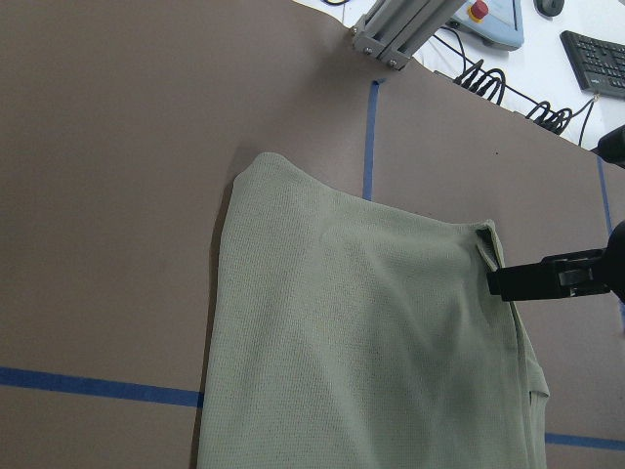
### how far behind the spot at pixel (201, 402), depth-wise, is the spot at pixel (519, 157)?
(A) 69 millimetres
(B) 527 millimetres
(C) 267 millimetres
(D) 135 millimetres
C

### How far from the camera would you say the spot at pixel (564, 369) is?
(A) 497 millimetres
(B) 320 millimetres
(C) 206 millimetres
A

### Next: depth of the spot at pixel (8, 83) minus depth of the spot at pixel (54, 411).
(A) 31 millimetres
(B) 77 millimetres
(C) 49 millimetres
C

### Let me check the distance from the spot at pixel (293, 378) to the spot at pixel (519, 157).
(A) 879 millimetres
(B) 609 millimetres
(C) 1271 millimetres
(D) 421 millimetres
D

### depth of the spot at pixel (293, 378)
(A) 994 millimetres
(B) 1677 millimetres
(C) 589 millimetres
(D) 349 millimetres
D

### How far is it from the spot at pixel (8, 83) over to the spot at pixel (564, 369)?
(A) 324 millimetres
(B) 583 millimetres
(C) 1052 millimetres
B

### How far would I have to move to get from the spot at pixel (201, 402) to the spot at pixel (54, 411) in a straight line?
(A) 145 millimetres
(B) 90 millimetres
B

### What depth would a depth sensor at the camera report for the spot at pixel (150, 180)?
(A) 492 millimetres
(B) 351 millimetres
B

